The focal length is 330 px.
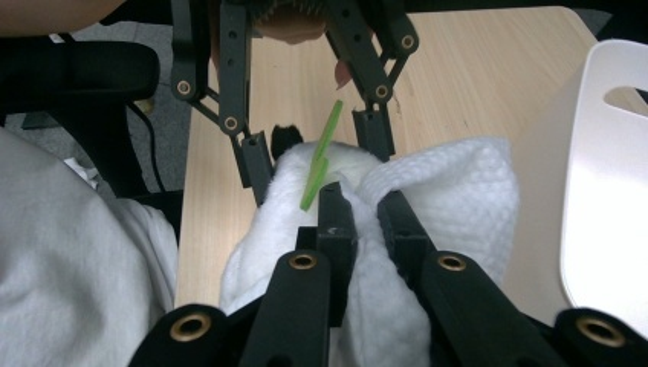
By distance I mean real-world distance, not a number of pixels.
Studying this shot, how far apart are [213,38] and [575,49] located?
57.2 centimetres

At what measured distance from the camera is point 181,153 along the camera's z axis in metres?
1.177

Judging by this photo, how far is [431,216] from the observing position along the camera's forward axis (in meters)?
0.112

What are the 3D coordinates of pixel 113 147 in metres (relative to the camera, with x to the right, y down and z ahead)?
(-0.316, -0.053, 0.497)

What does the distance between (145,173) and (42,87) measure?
81.3 centimetres

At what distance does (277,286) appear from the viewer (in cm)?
6.2

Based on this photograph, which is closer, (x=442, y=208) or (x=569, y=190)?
(x=442, y=208)

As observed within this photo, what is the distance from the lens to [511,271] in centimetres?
25.1

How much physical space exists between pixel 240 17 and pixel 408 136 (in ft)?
1.017

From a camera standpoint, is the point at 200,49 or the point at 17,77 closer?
the point at 200,49

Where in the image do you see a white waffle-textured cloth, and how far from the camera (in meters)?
(450, 190), 0.104 meters

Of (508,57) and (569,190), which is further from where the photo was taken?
(508,57)

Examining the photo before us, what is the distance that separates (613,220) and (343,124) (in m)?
0.319

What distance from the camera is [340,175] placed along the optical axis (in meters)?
0.125

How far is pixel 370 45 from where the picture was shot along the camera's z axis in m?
0.138

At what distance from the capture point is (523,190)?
28.9 centimetres

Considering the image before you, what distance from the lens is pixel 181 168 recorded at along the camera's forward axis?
3.763ft

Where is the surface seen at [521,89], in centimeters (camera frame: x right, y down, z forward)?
(27.3, -12.9, 45.5)
